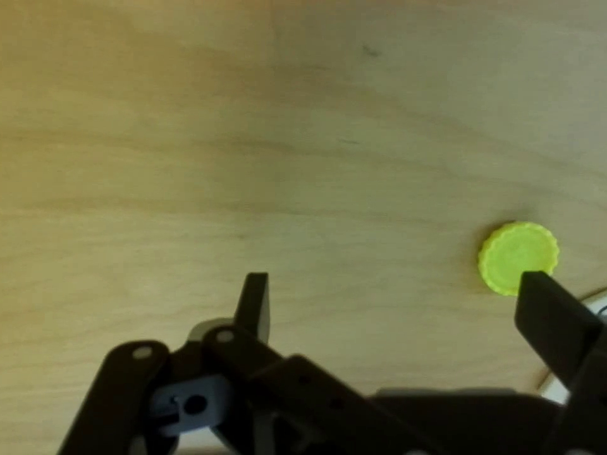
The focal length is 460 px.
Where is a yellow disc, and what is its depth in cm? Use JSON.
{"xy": [520, 248], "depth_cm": 18.2}
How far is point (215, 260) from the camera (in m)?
0.174
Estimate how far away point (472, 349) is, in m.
0.204
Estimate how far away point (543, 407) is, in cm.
9.2
